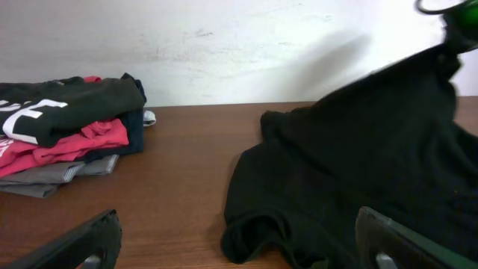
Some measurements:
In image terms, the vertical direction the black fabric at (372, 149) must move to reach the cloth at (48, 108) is up.
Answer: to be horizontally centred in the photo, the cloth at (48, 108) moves right.
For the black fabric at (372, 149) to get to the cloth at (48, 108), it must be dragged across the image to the left.
